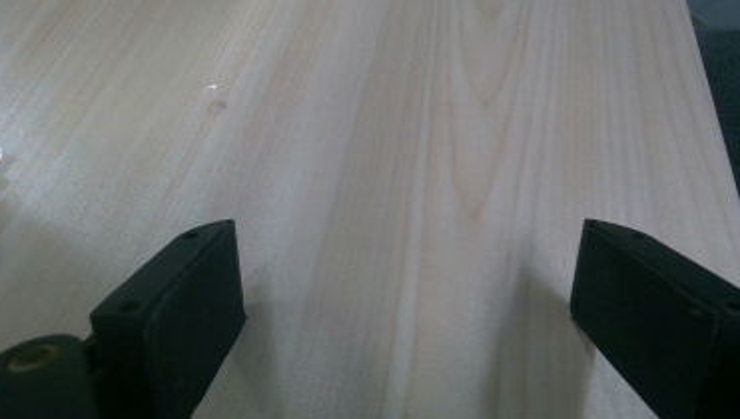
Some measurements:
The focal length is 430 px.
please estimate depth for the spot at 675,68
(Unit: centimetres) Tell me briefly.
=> The distance between the lens and the spot at 675,68 is 14.7 centimetres.
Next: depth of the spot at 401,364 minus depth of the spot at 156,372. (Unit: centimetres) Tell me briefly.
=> The front-to-back separation from the spot at 156,372 back to the spot at 401,364 is 3.6 centimetres.
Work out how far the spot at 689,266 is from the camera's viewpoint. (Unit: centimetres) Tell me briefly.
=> The distance from the camera to the spot at 689,266 is 6.2 centimetres.
